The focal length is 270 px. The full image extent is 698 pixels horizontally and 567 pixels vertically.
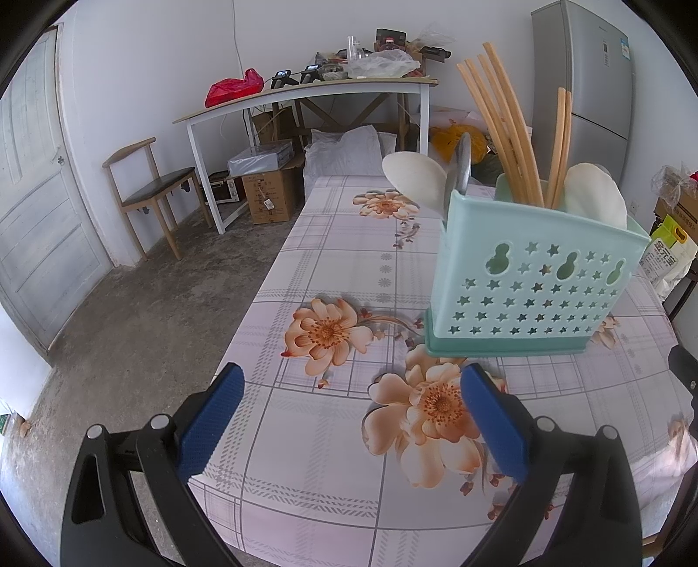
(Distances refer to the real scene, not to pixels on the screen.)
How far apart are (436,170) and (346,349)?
16.5 centimetres

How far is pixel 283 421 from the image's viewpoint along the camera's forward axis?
0.185m

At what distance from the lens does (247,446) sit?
0.168 meters

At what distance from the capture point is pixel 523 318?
0.590ft

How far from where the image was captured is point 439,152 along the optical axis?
1.462m

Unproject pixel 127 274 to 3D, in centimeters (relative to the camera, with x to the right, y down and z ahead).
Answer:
(-133.9, -11.8, 120.7)

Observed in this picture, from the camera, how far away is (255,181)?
1.249 meters

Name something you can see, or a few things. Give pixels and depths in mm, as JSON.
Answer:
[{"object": "mint-green utensil holder", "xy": [528, 283], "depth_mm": 156}, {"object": "wooden chair", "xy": [151, 188], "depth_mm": 1101}, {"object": "metal spoon", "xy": [461, 163], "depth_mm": 132}, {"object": "white desk", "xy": [306, 93], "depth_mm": 790}, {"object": "flowered tablecloth", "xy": [332, 270], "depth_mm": 315}]

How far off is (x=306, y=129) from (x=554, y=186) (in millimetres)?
2112

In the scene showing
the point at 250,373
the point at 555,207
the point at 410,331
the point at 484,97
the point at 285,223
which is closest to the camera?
the point at 484,97

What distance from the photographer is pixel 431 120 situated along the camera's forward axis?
151.8 centimetres

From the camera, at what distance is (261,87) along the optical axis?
3.182 ft

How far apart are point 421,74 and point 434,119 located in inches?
14.20

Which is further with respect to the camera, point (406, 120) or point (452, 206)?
point (406, 120)

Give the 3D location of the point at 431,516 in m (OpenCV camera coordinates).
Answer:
(0.053, 0.145, 0.123)

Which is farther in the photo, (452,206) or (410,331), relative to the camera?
(410,331)

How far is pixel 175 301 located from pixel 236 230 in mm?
572

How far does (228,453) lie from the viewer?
0.162 m
